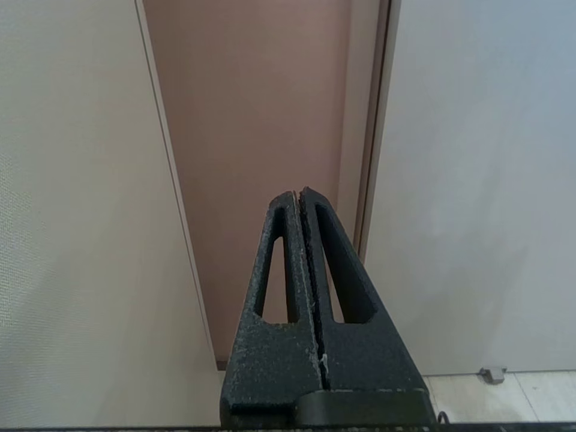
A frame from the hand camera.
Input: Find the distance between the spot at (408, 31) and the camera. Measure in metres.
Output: 0.477 meters
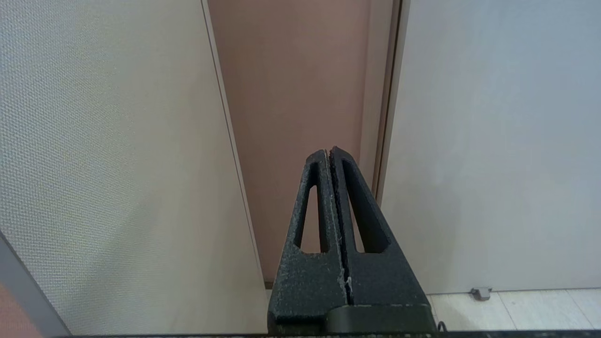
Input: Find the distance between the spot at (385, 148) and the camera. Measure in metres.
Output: 0.762 meters
